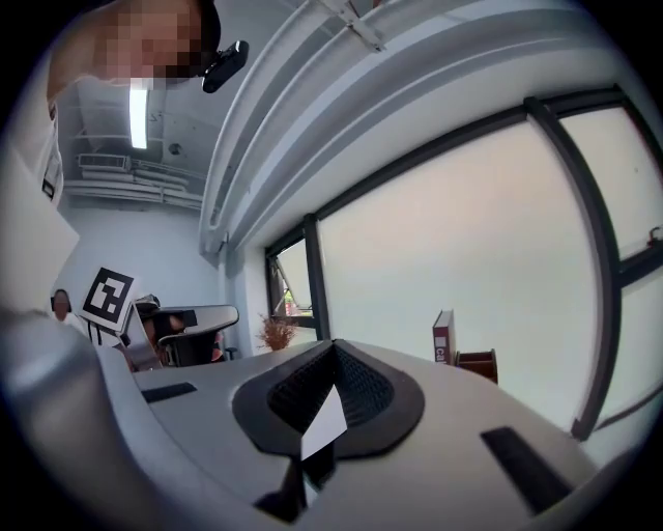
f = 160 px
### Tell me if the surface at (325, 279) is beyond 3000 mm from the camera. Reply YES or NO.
NO

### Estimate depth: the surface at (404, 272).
808 mm

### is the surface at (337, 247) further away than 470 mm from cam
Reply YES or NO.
YES

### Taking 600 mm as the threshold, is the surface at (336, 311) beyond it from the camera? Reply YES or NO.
YES

